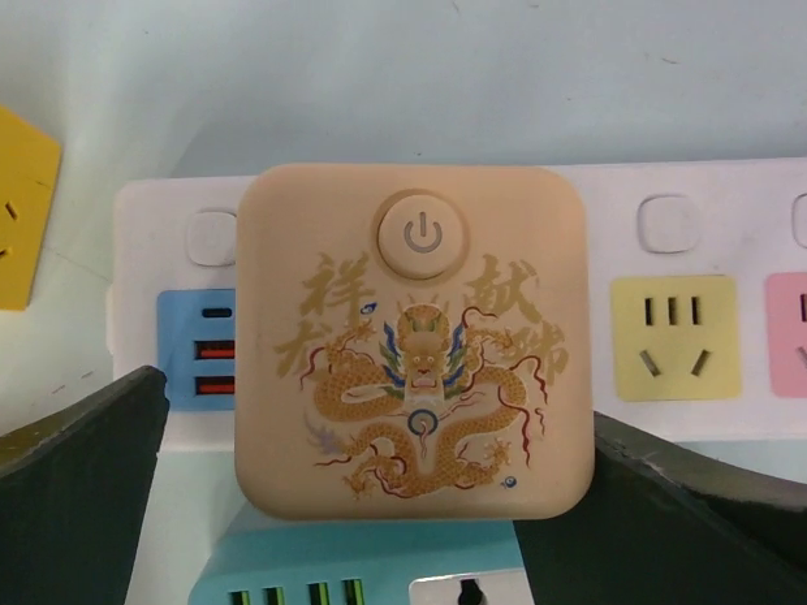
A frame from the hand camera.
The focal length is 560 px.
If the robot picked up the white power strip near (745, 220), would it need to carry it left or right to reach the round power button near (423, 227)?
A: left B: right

A

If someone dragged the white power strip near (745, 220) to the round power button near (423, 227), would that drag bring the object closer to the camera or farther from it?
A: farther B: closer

B

